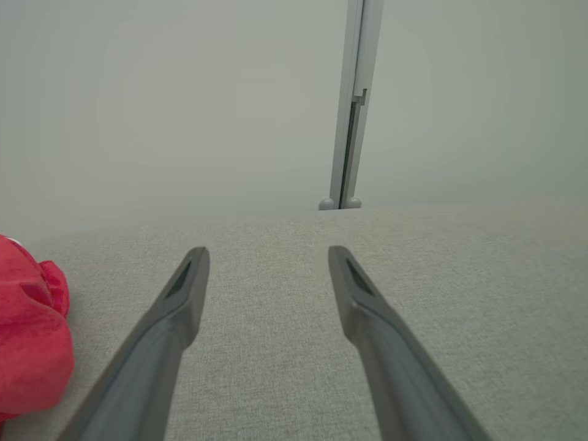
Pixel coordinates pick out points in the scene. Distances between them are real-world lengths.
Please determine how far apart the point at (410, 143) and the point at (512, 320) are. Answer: 59.0 centimeters
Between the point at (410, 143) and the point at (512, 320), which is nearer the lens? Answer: the point at (512, 320)
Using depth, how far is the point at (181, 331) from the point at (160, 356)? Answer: 1.2 centimeters
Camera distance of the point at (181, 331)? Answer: 7.7 centimeters
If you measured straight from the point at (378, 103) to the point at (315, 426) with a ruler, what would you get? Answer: 68.5 centimeters
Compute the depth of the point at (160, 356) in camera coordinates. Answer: 6.5 centimeters
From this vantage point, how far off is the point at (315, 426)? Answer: 17.9 centimeters
